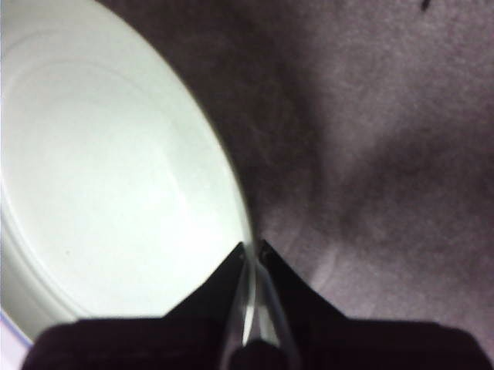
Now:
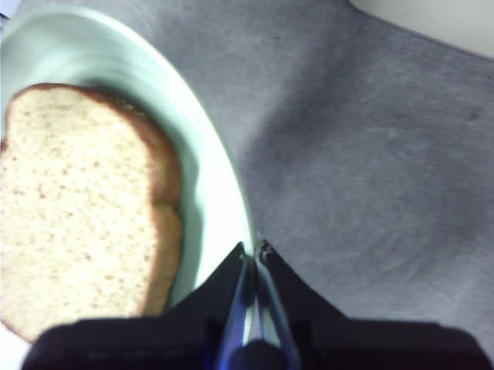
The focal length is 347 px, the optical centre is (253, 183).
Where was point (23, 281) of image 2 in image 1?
out of view
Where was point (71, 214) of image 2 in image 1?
out of view
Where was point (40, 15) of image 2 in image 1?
out of view
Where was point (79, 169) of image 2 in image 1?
out of view
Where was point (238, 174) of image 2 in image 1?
moved
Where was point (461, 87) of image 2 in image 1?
out of view
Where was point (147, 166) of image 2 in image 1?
out of view
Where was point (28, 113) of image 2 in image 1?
out of view
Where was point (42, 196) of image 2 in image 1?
out of view
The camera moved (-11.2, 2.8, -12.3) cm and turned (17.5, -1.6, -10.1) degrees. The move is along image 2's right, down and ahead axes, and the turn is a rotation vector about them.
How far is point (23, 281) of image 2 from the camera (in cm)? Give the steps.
In image 1: out of view, so can't triangulate
Depth ~ 19.1 cm
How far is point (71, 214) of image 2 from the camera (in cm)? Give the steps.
In image 1: out of view, so can't triangulate
Depth ~ 17.4 cm
